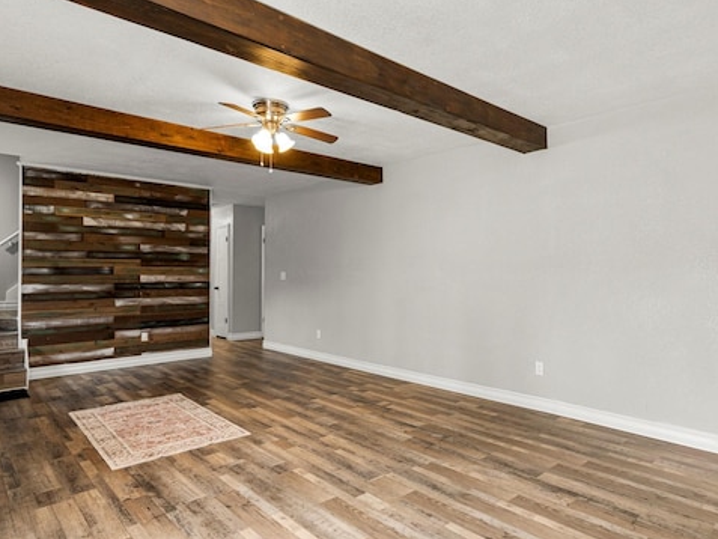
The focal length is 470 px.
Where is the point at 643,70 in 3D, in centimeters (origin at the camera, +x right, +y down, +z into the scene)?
(185, -129, 292)

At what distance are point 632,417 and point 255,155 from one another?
4127mm

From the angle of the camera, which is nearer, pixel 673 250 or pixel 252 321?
pixel 673 250

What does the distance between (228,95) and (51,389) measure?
3.93 metres

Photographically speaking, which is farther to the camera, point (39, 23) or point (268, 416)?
point (268, 416)

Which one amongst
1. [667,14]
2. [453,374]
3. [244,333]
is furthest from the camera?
[244,333]

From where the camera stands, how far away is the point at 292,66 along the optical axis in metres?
2.49

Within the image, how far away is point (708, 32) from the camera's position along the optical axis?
7.99 feet

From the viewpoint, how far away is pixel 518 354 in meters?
4.40

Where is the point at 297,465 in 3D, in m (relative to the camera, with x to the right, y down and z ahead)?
(-0.40, 1.30, 3.14)

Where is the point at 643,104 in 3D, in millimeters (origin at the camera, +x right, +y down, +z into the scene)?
(2226, -1289, 3523)

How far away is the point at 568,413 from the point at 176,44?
4.04 m

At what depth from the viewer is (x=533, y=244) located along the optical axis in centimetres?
429

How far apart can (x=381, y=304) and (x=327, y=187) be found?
196 cm

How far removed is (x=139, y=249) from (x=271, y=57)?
4.81 metres

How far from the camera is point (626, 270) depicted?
3663 millimetres

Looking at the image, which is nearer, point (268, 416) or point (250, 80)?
point (250, 80)

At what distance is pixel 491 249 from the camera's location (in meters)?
4.65

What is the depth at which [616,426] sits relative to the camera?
3.70 meters

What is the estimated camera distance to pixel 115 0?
190cm

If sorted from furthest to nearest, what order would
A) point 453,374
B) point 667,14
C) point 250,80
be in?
1. point 453,374
2. point 250,80
3. point 667,14

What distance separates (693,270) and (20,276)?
6751mm

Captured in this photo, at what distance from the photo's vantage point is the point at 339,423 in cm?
398
